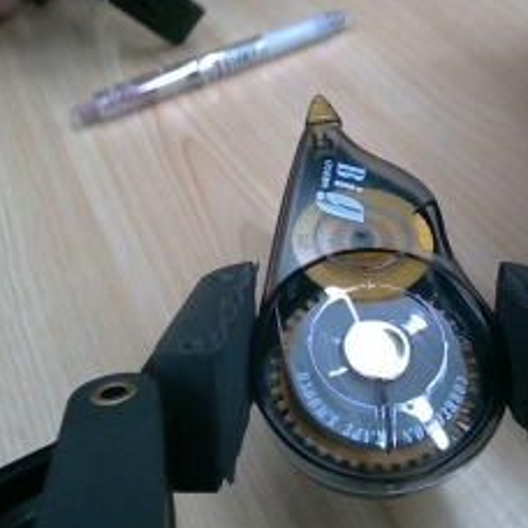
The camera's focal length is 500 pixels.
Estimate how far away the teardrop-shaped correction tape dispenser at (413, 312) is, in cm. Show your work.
Physical size ≈ 4.4 cm
Edge pixels: (267, 280), (495, 331)
Size in the image = √((495 - 267)² + (331 - 280)²) = 234 px
Depth = focal length × physical size / size in the image = 500 × 4.4 / 234 = 9.4 cm
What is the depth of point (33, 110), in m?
0.230
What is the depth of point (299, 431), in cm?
8.4
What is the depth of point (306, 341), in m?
0.089
